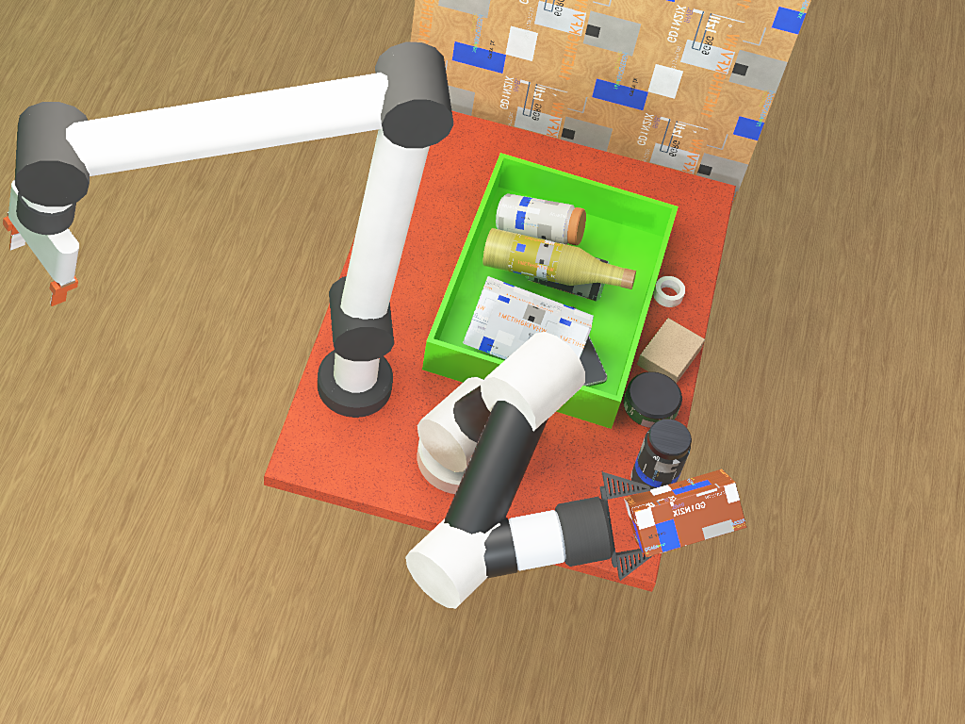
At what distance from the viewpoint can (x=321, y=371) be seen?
2394 mm

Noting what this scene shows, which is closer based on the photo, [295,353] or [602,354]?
[602,354]

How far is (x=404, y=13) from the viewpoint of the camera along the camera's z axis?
4176mm

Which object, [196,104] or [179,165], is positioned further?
[179,165]

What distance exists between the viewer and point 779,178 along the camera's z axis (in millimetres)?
4006

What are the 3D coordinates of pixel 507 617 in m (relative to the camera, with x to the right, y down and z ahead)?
(0.050, 0.510, 3.243)

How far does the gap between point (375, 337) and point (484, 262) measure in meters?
0.313

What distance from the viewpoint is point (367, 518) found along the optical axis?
333.1cm

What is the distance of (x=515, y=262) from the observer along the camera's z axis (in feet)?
8.119

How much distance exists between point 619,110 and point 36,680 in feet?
4.972

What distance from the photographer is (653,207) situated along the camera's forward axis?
261.5 centimetres

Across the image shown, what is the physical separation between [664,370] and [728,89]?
0.487 metres

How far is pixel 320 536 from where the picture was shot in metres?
3.294

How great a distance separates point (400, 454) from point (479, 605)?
3.129 feet

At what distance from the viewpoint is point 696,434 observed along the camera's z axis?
3547 millimetres

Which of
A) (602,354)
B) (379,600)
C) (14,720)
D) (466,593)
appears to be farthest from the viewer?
(379,600)

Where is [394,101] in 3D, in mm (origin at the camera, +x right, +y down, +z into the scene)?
(-102, -301, 1872)

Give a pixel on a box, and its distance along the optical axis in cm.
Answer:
(521, 319), 239.8 cm
